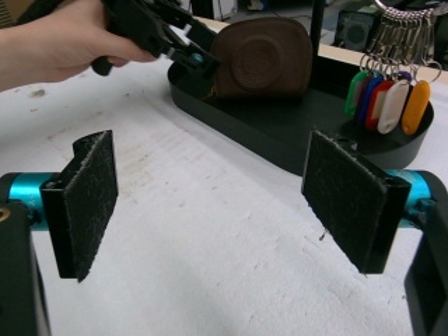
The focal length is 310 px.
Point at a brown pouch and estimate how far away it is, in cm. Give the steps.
Pixel: (261, 48)
Endpoints: (261, 19), (263, 97)
Span in pixels = sqrt((263 - 261)^2 + (97 - 19)^2) = 78 px
Actual span ≈ 8.0 cm
Depth = focal length * actual span / span in pixels = 310 * 8.0 / 78 = 31.8 cm
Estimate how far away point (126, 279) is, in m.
0.21
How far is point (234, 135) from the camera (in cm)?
30.1
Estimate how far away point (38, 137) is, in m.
0.37
